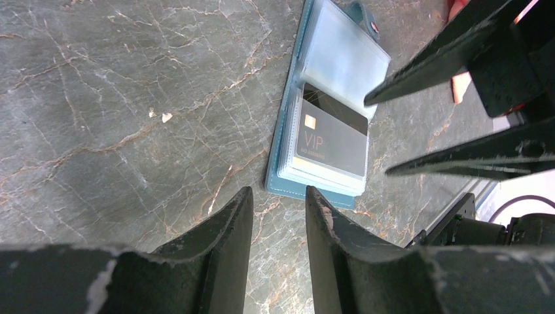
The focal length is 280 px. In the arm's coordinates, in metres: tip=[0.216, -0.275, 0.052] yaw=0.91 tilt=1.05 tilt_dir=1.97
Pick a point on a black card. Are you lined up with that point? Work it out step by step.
Black card: pixel (332, 135)
Going straight down, the gripper lands at: (235, 186)
Offset right in the image ≈ 0.075 m
Offset up in the image ≈ 0.034 m
Image right, in the arm's axes = (cos(yaw), sin(yaw)) = (cos(0.91), sin(0.91)) = (0.614, 0.790)
Image up, in the arm's axes = (-sin(yaw), cos(yaw)) = (-0.790, 0.614)
Move = offset right * image right + offset up * image up = 0.075 * (0.614, 0.790) + 0.034 * (-0.790, 0.614) = (0.019, 0.080) m
Goal = tip + move = (0.216, -0.275) + (0.019, 0.080) = (0.235, -0.195) m
Distance to move = sqrt(0.019^2 + 0.080^2) = 0.082 m
Lined up (within 0.02 m)? 0.082 >= 0.02, so no
